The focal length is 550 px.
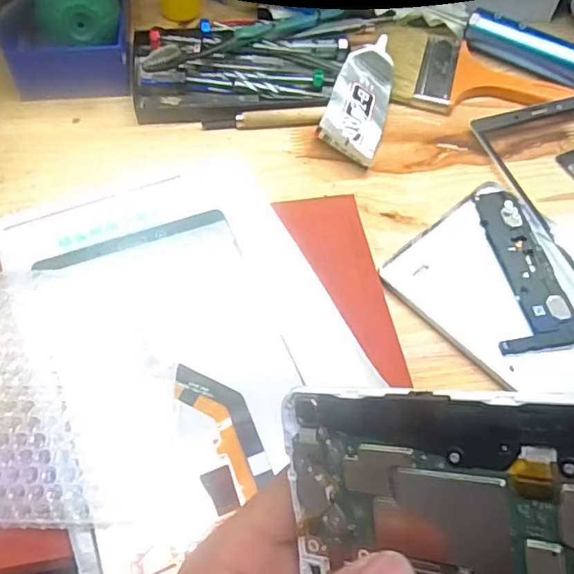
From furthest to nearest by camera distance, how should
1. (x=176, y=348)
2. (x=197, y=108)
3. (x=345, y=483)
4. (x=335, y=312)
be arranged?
(x=197, y=108)
(x=335, y=312)
(x=176, y=348)
(x=345, y=483)

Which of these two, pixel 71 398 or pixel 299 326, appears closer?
pixel 71 398

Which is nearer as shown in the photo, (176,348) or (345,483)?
(345,483)

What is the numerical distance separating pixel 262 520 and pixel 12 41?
0.371m

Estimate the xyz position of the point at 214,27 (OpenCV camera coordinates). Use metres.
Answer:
(-0.057, -0.204, 0.435)

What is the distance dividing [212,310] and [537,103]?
0.303m

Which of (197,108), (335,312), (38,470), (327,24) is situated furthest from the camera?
(327,24)

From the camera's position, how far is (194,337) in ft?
0.960

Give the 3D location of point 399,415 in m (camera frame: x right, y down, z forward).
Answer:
(0.032, 0.037, 0.159)

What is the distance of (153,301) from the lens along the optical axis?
305mm

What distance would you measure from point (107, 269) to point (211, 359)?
0.087 meters

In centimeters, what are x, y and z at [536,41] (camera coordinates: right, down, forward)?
(19.7, -19.4, 43.8)

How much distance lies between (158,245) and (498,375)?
0.212 m

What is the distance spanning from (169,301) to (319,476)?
6.21 inches

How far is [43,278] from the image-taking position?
0.312 m

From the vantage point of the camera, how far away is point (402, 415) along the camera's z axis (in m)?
0.158

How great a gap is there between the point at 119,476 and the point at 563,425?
0.645 feet

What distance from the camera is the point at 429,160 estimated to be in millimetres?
405

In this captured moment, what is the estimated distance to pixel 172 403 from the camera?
0.274 m

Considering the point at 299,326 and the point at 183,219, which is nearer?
the point at 299,326

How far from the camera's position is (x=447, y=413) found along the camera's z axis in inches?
5.95

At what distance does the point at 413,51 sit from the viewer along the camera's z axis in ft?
1.480

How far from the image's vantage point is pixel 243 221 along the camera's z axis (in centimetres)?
34.6
